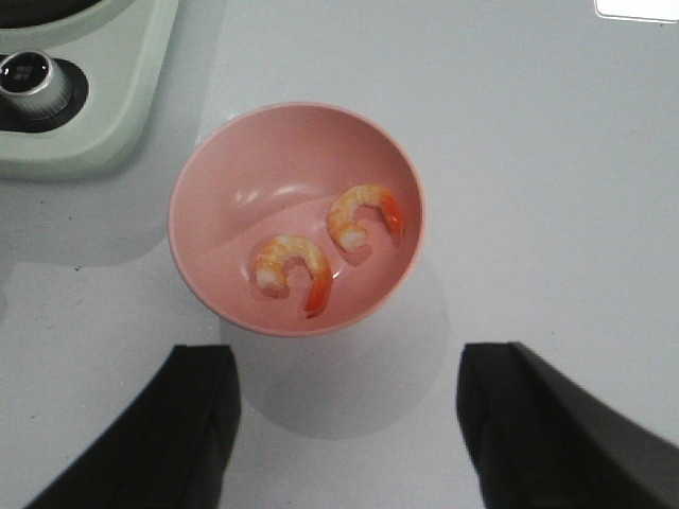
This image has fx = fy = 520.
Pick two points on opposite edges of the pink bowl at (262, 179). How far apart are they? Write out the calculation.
Real size ≈ 13.4 cm
Edge pixels: (169, 219), (423, 219)
Apparent size = 423 - 169 = 254 px
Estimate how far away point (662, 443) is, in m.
0.078
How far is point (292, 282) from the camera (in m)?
0.312
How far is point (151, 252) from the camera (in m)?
0.331
